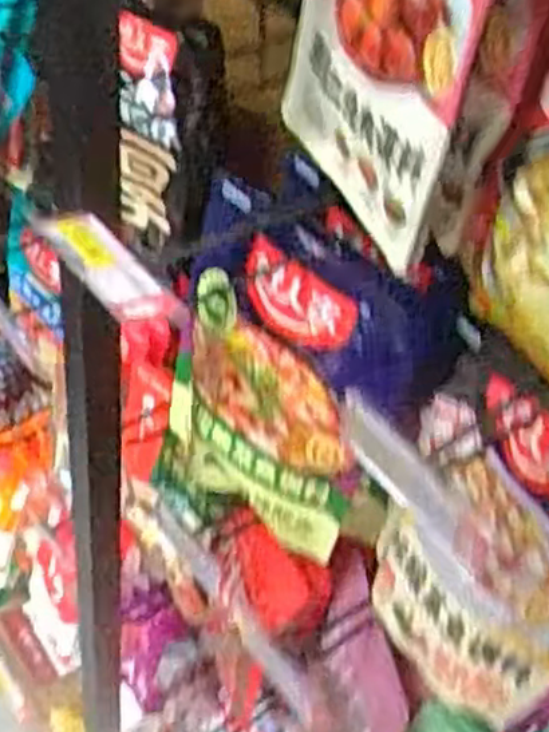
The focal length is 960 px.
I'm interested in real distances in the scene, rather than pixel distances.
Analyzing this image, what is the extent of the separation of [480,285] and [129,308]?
18.8 cm

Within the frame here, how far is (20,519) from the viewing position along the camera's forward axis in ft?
4.067

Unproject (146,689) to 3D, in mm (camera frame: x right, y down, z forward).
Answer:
(-143, 358, 1100)

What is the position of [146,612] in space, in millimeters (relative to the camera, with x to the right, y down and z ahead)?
(-143, 272, 1094)

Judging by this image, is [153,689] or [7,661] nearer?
[153,689]

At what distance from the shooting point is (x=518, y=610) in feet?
2.042

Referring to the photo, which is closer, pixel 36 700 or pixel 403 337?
pixel 403 337

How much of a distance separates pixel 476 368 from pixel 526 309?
15.2 centimetres

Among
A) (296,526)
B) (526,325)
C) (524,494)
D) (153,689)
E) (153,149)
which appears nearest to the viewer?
(526,325)

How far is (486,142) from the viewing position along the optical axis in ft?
1.594

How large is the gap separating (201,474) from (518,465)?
0.998 feet

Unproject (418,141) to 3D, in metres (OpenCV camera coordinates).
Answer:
(0.073, -0.114, 0.484)

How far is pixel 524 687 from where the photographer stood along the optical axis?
660 mm

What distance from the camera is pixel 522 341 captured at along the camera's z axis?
497 mm

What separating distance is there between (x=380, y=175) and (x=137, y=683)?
0.765 meters

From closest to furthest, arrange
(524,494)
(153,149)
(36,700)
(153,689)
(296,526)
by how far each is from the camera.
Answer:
1. (524,494)
2. (296,526)
3. (153,149)
4. (153,689)
5. (36,700)

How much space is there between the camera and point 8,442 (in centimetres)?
124.4

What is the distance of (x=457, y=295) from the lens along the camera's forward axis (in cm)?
60.9

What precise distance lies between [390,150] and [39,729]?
44.70 inches

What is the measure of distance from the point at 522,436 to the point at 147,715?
73.9 centimetres

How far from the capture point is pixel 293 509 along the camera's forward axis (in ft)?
2.453

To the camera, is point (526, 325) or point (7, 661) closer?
point (526, 325)

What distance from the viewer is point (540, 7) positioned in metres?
0.441
